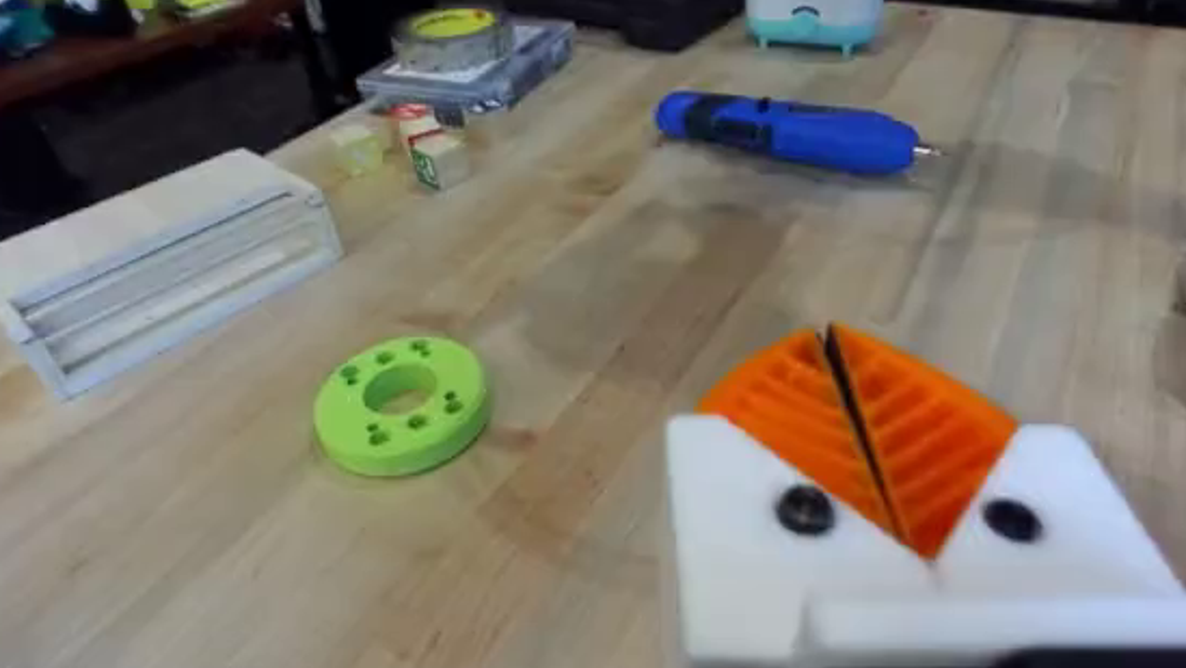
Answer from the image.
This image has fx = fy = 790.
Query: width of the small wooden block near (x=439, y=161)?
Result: 4 centimetres
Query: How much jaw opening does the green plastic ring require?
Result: 9 centimetres
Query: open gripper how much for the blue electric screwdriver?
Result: 4 centimetres
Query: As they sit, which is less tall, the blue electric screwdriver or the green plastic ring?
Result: the green plastic ring
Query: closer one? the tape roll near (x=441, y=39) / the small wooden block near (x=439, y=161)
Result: the small wooden block
